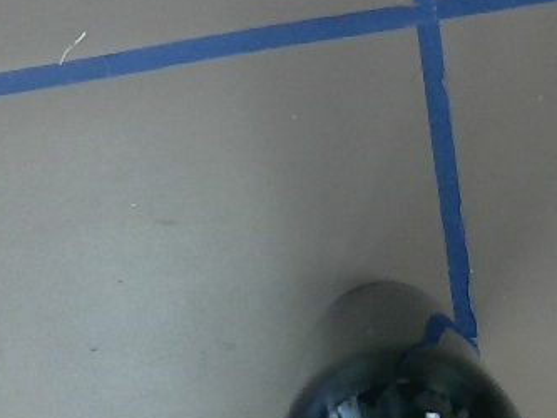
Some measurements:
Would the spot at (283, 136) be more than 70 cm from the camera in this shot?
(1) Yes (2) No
2

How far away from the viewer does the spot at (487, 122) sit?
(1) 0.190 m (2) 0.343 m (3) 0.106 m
2

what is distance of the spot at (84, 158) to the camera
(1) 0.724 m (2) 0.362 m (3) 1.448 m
2

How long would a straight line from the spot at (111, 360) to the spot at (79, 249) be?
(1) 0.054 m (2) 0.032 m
1

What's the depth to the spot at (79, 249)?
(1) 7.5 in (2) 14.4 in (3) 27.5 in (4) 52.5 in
2

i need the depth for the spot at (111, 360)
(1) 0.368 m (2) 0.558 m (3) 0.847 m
1

